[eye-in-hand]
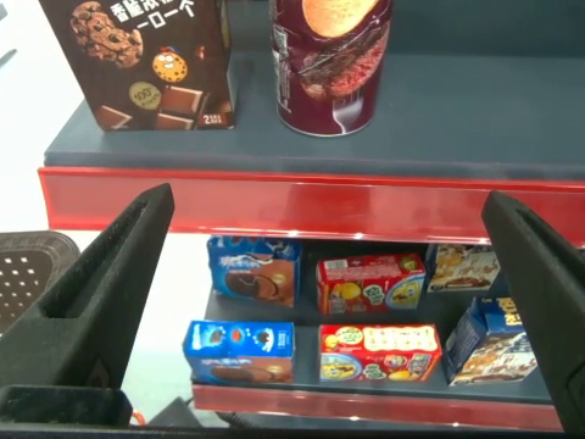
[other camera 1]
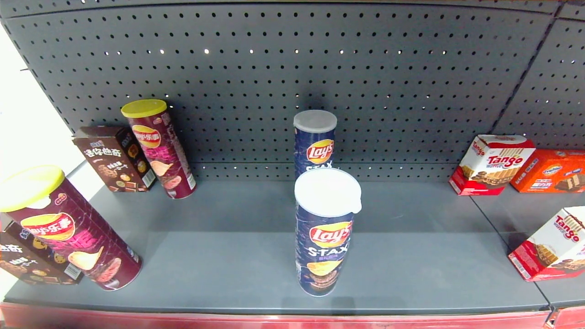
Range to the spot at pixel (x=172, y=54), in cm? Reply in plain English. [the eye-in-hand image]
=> The spot at pixel (x=172, y=54) sits about 25.2 centimetres away.
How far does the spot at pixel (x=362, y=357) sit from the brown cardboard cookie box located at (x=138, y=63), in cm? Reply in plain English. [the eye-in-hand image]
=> 41.5 centimetres or so.
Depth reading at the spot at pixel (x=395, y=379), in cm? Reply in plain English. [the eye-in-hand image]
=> 53.0 centimetres, roughly.
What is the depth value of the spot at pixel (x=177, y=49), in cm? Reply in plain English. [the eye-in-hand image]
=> It's about 25.0 centimetres away.
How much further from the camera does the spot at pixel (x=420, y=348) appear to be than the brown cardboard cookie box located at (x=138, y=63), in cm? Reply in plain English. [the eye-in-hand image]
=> Just about 24.2 centimetres.
